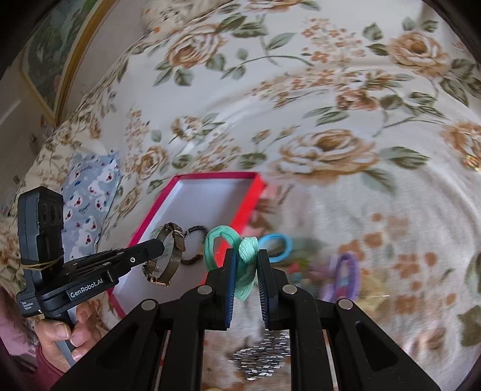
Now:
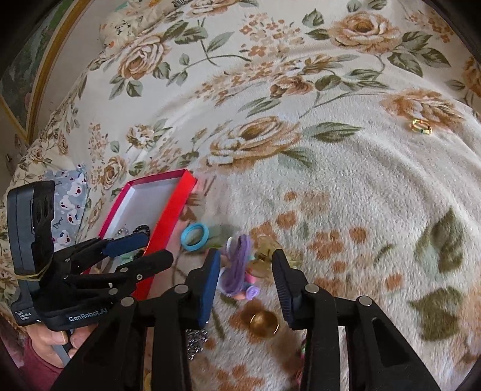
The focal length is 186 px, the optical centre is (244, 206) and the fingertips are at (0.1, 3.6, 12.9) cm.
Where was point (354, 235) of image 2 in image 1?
[428, 259]
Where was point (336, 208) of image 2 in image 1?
[415, 234]
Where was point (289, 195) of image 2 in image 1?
[375, 216]
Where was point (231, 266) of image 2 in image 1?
[334, 282]
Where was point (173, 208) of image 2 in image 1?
[243, 212]
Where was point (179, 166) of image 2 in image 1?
[240, 166]
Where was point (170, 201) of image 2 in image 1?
[241, 205]
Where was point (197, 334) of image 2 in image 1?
[278, 348]
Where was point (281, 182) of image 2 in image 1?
[367, 202]
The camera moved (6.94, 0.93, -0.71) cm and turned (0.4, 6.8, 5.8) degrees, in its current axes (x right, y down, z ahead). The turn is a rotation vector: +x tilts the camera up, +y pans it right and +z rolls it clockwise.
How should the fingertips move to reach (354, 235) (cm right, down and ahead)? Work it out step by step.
In image 1: (428, 259)
Lens distortion: too large to triangulate
Depth ≈ 12.1 cm
Right of the camera ≈ 8.4 cm
Down from the camera ≈ 2.2 cm
From the fingertips = (right, down, depth) - fingertips = (8.4, 2.2, 12.1) - (0.1, 3.6, 12.9) = (8.3, -1.4, -0.8) cm
Between the fingers? no
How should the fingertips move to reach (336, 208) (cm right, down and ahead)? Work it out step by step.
In image 1: (415, 234)
Lens distortion: too large to triangulate
Depth ≈ 14.0 cm
Right of the camera ≈ 7.6 cm
Down from the camera ≈ 0.2 cm
From the fingertips = (right, down, depth) - fingertips = (7.6, 0.2, 14.0) - (0.1, 3.6, 12.9) = (7.5, -3.4, 1.1) cm
Between the fingers? no
